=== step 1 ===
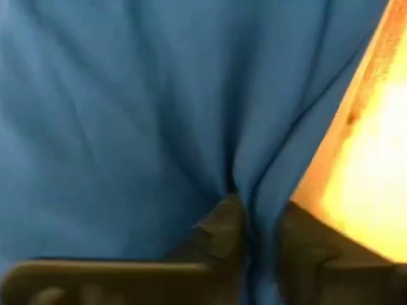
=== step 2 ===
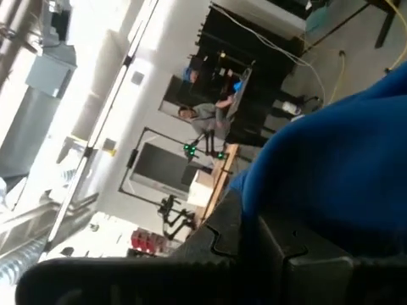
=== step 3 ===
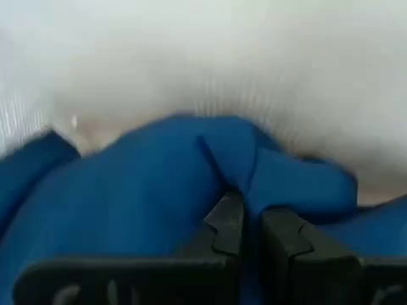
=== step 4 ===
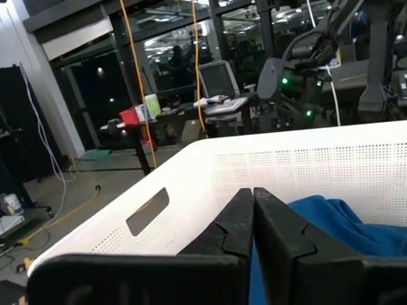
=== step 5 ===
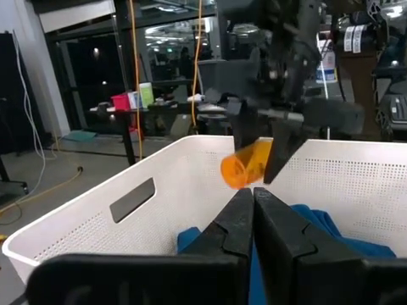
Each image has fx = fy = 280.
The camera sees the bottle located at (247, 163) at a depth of 331 mm.
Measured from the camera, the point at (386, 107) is 1013 mm away.
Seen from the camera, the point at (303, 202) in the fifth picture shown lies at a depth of 390 mm.
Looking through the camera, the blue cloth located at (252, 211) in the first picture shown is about 93 mm away.
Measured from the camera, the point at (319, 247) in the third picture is 58 mm away.
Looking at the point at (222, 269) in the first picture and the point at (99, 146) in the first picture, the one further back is the point at (99, 146) in the first picture.
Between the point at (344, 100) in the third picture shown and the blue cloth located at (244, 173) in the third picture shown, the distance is 66 mm.
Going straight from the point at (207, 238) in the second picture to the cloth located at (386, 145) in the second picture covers 69 mm.
